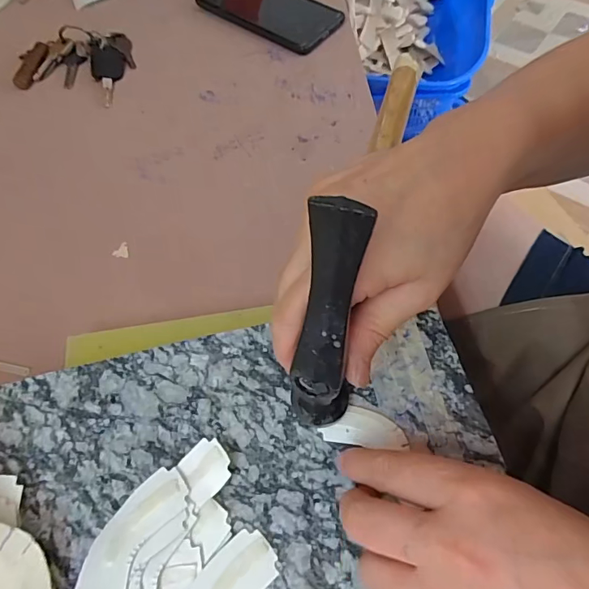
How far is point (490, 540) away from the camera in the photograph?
165 mm

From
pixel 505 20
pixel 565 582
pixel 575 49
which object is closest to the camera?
pixel 565 582

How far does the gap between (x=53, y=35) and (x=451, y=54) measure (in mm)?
889

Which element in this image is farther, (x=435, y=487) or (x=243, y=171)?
(x=243, y=171)

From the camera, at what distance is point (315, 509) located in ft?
0.799

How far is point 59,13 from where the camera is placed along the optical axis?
1.835ft

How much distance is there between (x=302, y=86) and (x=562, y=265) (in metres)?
0.309

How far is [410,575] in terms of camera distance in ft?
0.588

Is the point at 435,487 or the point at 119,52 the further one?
the point at 119,52

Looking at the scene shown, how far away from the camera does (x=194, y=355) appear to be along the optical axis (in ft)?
0.969

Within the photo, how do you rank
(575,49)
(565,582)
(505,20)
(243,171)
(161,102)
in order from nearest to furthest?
(565,582), (575,49), (243,171), (161,102), (505,20)

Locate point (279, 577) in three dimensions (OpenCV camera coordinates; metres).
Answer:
(-0.008, 0.147, 0.230)

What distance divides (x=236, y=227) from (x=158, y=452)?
19.6 cm

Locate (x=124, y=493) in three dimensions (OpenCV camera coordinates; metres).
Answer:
(-0.096, 0.113, 0.258)

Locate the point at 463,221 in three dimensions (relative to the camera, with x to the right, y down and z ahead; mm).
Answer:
(74, -32, 196)

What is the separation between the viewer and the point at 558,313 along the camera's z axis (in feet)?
1.326

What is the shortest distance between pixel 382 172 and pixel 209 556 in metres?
0.211

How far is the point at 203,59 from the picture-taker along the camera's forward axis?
501 millimetres

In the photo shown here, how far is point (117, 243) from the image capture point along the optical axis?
0.394 m

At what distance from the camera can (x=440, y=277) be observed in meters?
0.196

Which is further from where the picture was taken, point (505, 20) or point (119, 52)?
point (505, 20)

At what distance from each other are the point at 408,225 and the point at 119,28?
497 millimetres

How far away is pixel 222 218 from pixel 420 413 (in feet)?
0.768
